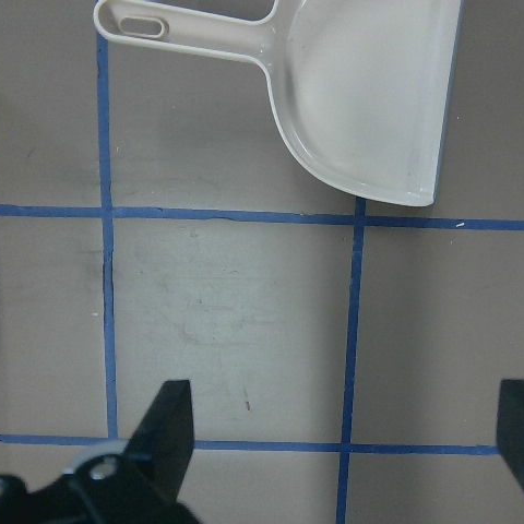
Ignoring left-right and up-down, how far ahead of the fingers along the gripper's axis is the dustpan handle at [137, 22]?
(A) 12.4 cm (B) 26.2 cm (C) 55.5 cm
(B)

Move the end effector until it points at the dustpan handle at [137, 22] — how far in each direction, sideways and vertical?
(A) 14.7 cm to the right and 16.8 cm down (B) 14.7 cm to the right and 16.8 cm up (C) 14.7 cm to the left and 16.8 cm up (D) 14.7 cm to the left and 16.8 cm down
(C)

